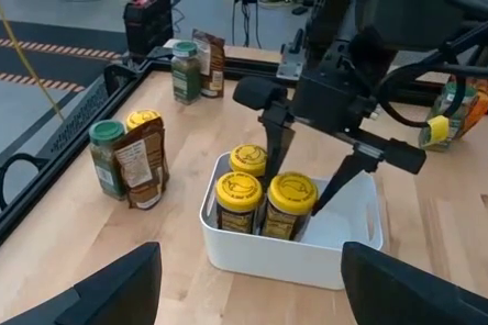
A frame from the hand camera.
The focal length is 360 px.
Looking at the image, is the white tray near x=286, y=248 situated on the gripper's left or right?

The white tray near x=286, y=248? right.

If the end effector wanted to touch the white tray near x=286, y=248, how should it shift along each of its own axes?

Go 6.1 cm right, 11.7 cm down and 23.5 cm forward.

